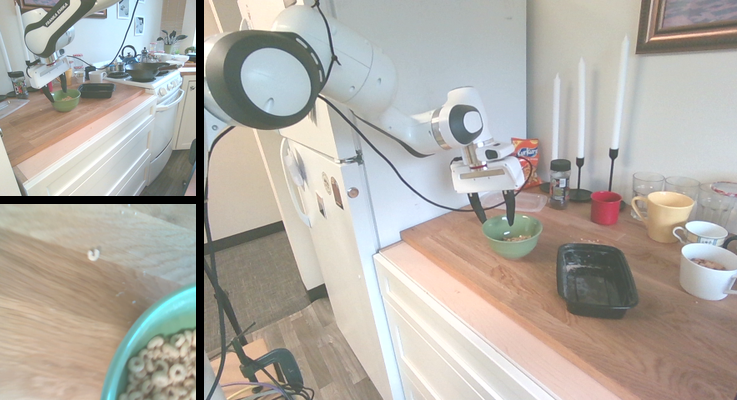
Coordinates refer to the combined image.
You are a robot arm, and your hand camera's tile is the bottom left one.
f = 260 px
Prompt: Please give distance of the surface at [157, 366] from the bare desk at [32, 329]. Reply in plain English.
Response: The surface at [157, 366] and the bare desk at [32, 329] sit about 0.102m from each other.

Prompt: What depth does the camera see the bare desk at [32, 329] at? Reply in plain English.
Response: The bare desk at [32, 329] appears at a camera distance of 0.202m.

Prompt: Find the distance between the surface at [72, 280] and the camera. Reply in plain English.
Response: The distance between the lens and the surface at [72, 280] is 0.213m.

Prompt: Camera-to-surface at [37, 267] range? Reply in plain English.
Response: From the lens, the surface at [37, 267] is about 0.208m away.

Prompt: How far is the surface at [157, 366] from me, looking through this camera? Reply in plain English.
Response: From the viewpoint of this photo, the surface at [157, 366] is 0.204m away.

